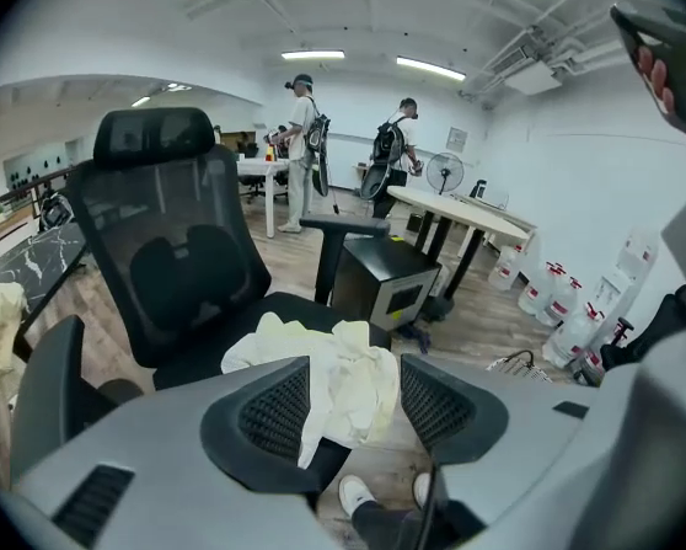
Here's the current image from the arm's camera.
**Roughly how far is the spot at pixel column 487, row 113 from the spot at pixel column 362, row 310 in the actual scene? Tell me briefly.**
6.54 m or so.

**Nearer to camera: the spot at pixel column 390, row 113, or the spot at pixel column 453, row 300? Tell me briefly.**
The spot at pixel column 453, row 300 is in front.

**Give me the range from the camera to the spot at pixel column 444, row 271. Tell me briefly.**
1.45 m, roughly.

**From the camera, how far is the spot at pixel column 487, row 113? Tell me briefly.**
Roughly 3.24 m.

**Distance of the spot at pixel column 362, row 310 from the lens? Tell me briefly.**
Roughly 0.96 m.

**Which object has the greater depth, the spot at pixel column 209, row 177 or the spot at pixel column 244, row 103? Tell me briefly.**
The spot at pixel column 244, row 103, I'd say.

